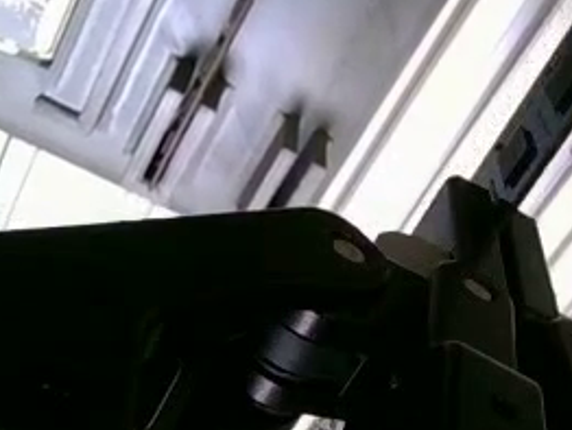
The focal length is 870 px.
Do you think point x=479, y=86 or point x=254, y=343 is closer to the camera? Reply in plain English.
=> Between point x=479, y=86 and point x=254, y=343, the one that comes first in depth is point x=254, y=343.
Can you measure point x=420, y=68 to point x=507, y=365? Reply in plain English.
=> The real-world distance between point x=420, y=68 and point x=507, y=365 is approximately 7.1 inches.
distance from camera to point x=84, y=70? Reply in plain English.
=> Relative to the camera, point x=84, y=70 sits at a depth of 10.5 inches.
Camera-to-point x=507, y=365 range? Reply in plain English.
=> The camera's distance to point x=507, y=365 comes out to 4.0 inches.
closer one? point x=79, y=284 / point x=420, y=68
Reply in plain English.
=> Of the two, point x=79, y=284 and point x=420, y=68, the one nearest the camera is point x=79, y=284.
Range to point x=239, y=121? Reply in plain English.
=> Point x=239, y=121 sits 10.9 inches from the camera.
